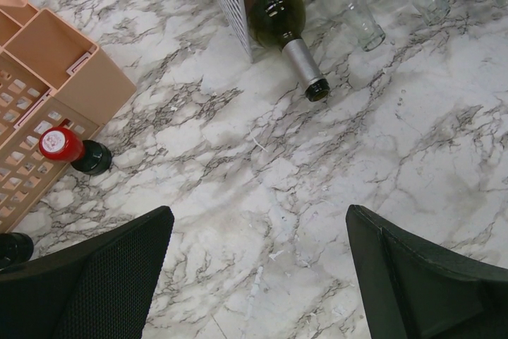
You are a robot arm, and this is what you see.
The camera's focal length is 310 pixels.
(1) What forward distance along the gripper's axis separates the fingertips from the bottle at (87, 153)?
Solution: Roughly 16.2 centimetres ahead of the tips.
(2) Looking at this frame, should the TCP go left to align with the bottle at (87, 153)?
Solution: yes
